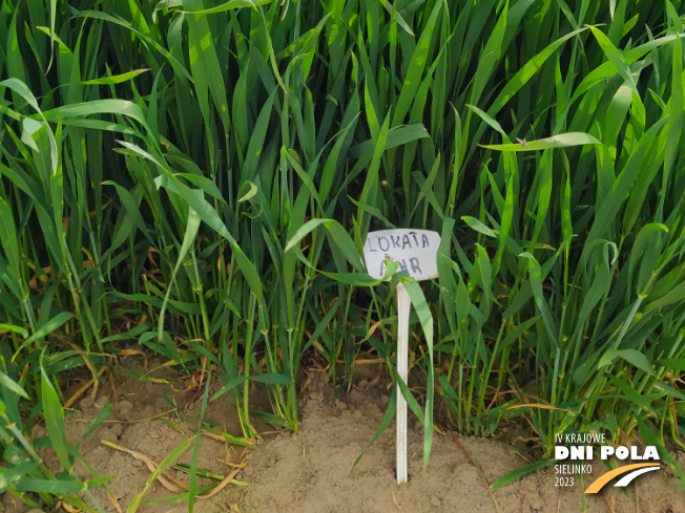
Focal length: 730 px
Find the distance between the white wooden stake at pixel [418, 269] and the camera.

81 centimeters

